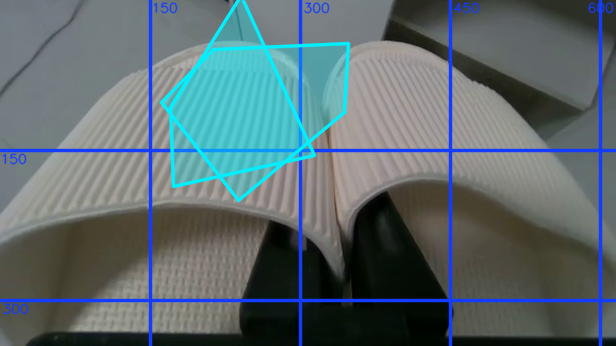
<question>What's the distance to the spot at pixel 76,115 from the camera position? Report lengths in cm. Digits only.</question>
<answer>78.4</answer>
